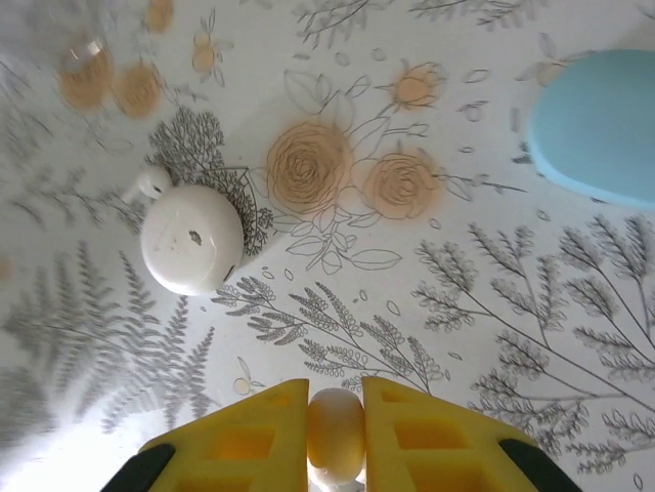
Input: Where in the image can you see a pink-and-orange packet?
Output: I can't see the pink-and-orange packet here.
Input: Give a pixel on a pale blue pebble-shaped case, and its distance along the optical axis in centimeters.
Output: (604, 123), 11.2 centimetres
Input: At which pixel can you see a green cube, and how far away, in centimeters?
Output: I can't spot any green cube.
